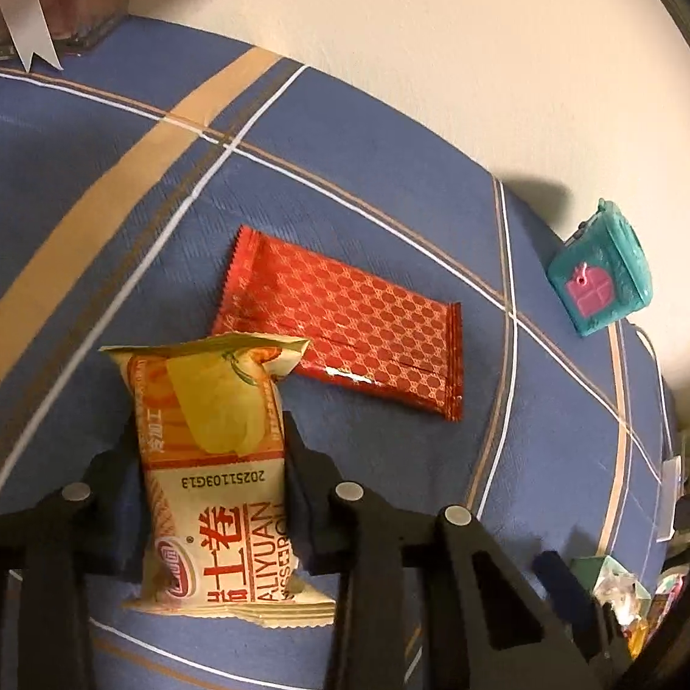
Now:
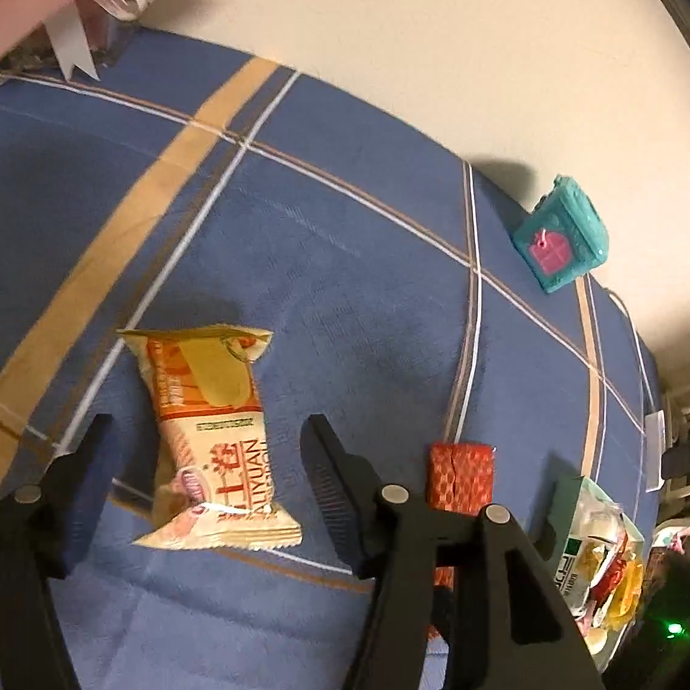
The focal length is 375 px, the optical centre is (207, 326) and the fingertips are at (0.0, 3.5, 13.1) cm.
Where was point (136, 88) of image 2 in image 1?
[106, 80]
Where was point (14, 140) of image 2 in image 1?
out of view
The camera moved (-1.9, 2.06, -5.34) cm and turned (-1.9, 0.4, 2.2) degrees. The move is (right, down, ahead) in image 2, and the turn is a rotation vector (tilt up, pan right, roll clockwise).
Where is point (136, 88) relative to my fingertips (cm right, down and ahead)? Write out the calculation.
In image 1: (106, 80)
Lens distortion: too large to triangulate
Depth: about 25.7 cm
Right of the camera: about -5.8 cm
Down from the camera: about -19.4 cm
Offset = (right, down, depth) - fingertips = (-5.8, -19.4, 25.7) - (0.0, 3.5, 13.1) = (-5.8, -22.9, 12.6) cm
Is that point where the fingertips would close? no
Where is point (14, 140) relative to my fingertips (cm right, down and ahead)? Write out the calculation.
In image 1: out of view, so can't triangulate
Depth: about 22.1 cm
Right of the camera: about -14.0 cm
Down from the camera: about -13.5 cm
Offset = (right, down, depth) - fingertips = (-14.0, -13.5, 22.1) - (0.0, 3.5, 13.1) = (-14.0, -17.0, 9.0) cm
Is that point where the fingertips would close? no
